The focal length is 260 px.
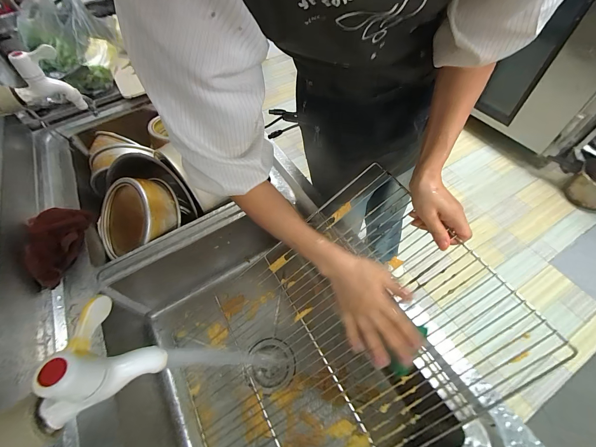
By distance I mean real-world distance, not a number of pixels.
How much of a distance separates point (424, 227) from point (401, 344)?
0.625ft

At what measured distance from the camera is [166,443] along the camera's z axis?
47.3cm

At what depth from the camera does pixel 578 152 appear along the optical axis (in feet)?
4.76

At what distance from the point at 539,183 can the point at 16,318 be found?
214.0 centimetres

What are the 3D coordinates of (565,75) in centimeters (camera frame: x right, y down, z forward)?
(122.6, -67.7, 121.7)

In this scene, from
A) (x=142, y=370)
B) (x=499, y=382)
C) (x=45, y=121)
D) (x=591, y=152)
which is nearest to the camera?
(x=142, y=370)

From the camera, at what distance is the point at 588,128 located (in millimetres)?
1337

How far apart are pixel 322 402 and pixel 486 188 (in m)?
1.55

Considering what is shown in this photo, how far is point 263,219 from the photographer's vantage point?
1.430 feet

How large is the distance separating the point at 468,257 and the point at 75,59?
1080 mm

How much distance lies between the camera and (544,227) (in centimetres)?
136.1

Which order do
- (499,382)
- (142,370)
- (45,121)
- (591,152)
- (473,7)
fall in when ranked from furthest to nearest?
(591,152), (45,121), (499,382), (473,7), (142,370)

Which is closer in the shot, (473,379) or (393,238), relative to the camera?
(473,379)

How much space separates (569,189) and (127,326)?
2.04 m

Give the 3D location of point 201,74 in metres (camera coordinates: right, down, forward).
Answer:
(-0.088, -0.136, 0.243)

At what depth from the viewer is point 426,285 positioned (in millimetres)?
427

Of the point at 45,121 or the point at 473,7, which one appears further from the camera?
the point at 45,121

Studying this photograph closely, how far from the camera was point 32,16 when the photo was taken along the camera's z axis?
707 millimetres

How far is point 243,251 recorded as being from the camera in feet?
2.23

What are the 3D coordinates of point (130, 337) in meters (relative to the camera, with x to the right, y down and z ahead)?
(-0.357, 0.244, 0.564)

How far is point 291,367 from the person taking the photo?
58.2cm

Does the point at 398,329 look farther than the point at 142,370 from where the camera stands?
Yes

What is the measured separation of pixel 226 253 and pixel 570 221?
1707mm
